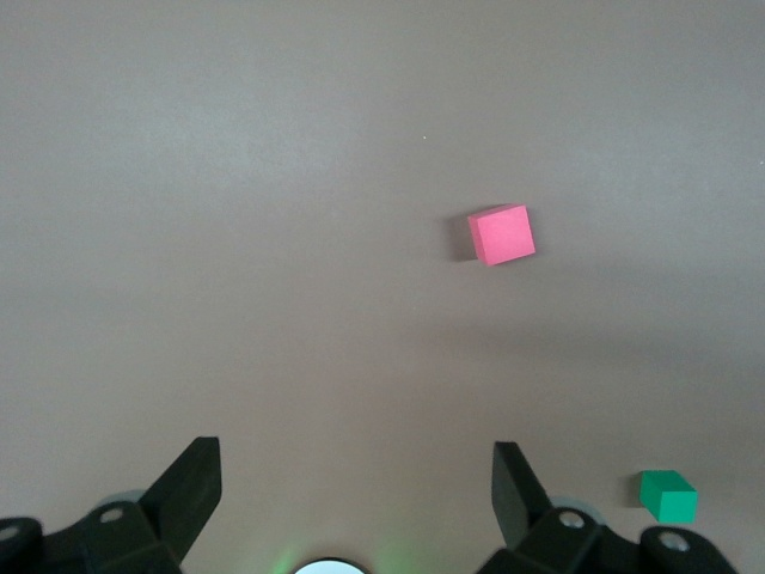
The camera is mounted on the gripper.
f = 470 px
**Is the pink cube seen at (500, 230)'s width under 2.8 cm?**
no

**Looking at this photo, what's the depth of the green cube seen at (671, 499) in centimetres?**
I'd say 63.2 cm.

